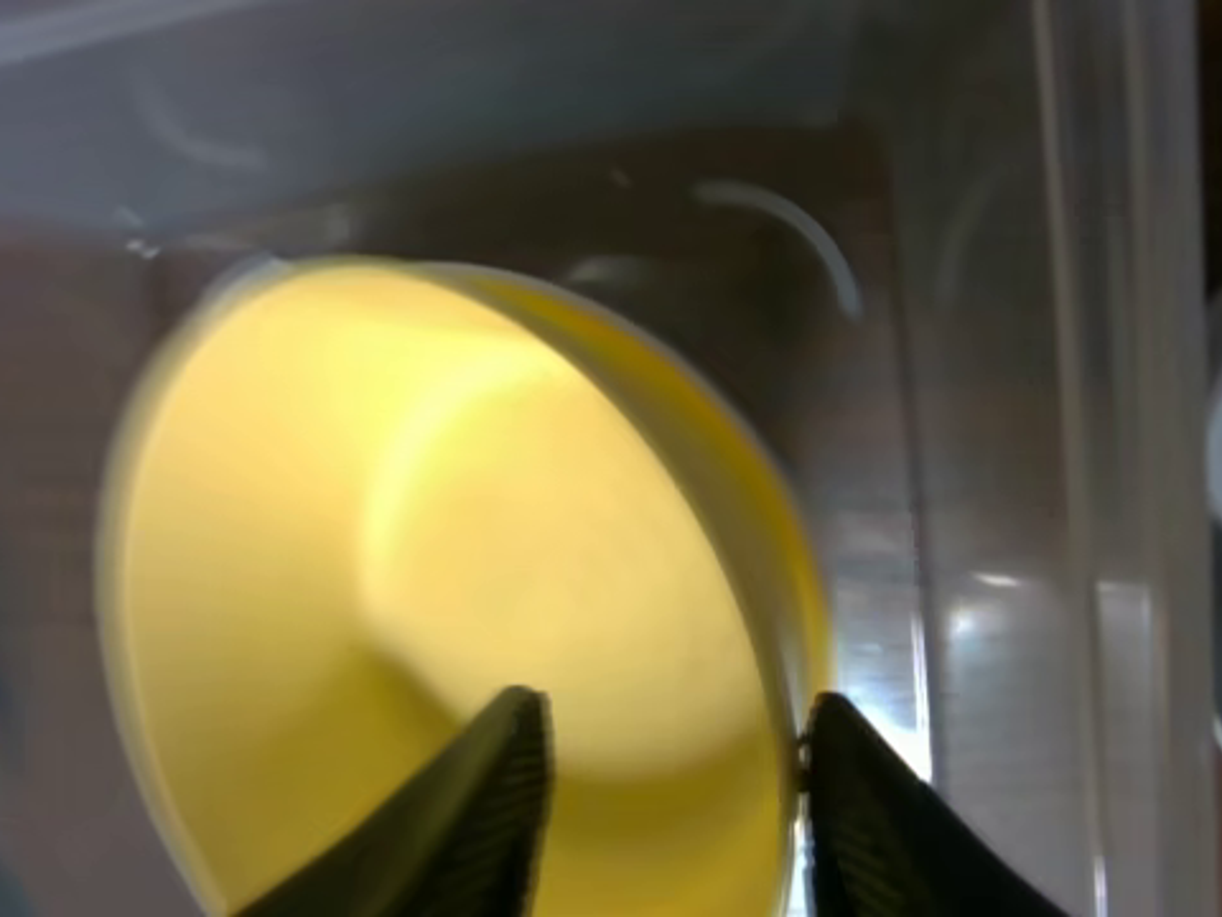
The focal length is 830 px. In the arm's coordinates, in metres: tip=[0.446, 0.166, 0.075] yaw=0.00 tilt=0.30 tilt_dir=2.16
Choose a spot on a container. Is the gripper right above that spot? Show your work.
Container: pixel (864, 189)
Going straight down, the gripper lands at: (733, 554)
Offset right in the picture ≈ 0.023 m
Offset up in the picture ≈ 0.073 m
Picture right, in the arm's axes = (cos(yaw), sin(yaw)) = (cos(0.00), sin(0.00)) = (1.000, 0.000)
Picture up, in the arm's axes = (-sin(yaw), cos(yaw)) = (0.000, 1.000)
Move = offset right × picture right + offset up × picture up = 0.023 × (1.000, 0.000) + 0.073 × (0.000, 1.000) = (0.023, 0.073) m
Target = tip + move = (0.446, 0.166) + (0.023, 0.073) = (0.469, 0.239) m
Length of the move = √(0.023² + 0.073²) = 0.077 m
Lined up (within 0.02 m)? 0.077 ≥ 0.02, so no
